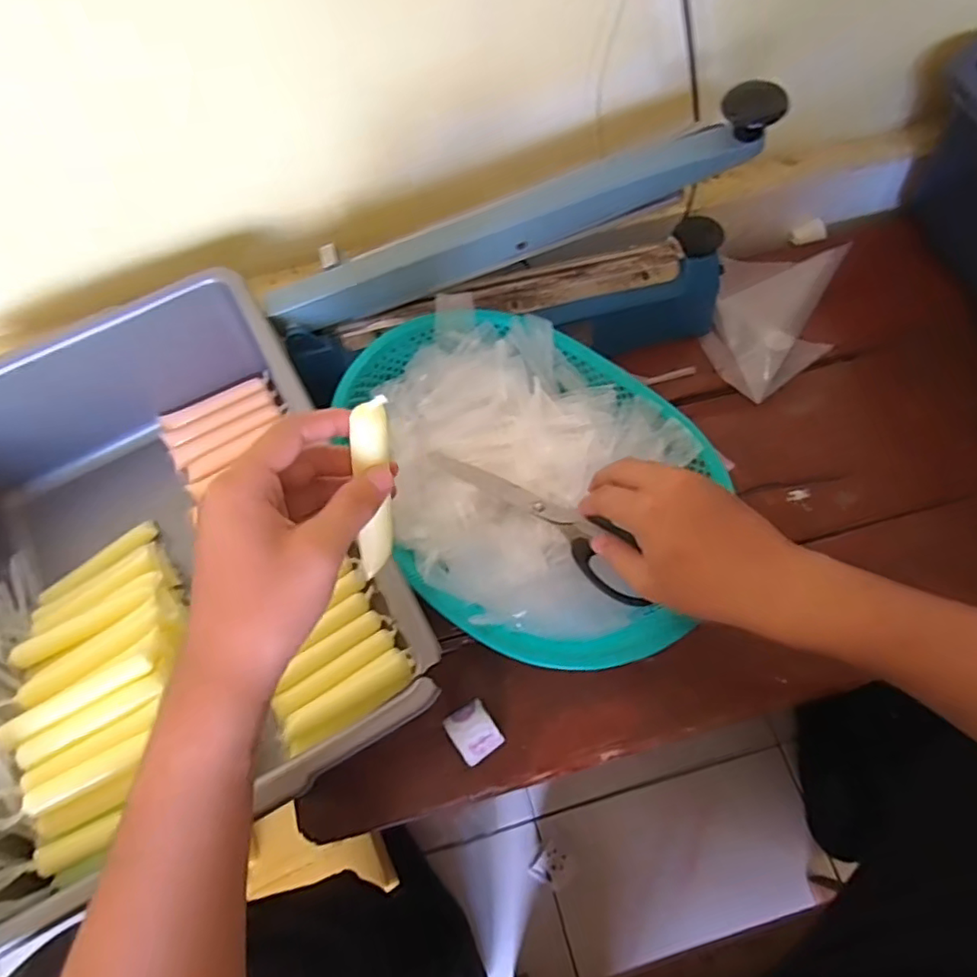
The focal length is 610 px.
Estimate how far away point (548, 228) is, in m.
0.466
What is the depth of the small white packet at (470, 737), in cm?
45.5
